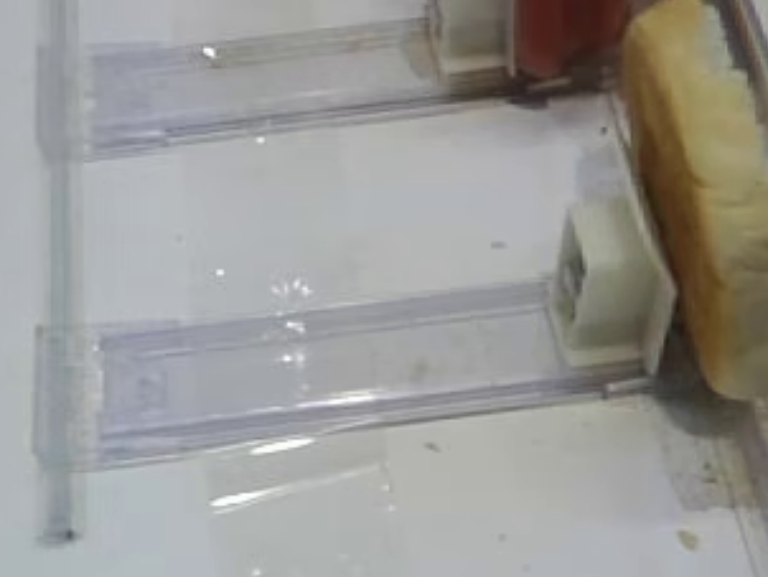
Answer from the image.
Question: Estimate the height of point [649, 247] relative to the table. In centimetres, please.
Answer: 5.4

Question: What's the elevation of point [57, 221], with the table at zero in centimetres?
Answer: 0.0

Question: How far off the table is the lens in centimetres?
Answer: 27.1

